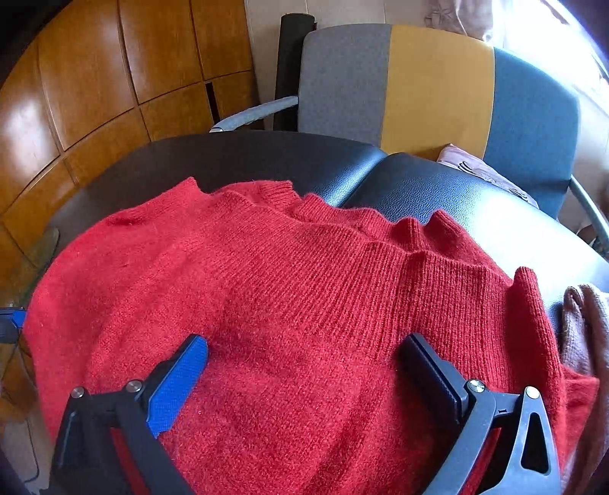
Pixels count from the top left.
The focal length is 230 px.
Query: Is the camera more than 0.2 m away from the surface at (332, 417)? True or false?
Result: False
